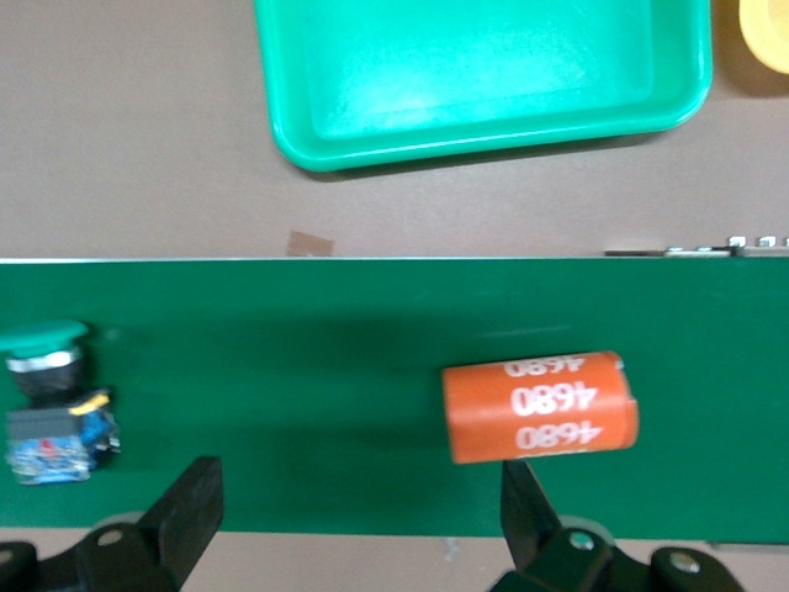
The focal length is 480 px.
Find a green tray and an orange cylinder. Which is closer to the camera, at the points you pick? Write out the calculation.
Green tray: at (385, 80), depth: about 29.4 cm
Orange cylinder: at (557, 403), depth: about 21.2 cm
Comparison: 21.2 < 29.4
Closer to the camera: orange cylinder
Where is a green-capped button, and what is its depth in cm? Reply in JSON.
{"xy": [44, 338], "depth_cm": 23.2}
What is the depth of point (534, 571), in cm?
9.3
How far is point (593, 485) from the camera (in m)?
0.246
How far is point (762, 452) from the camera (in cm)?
24.2
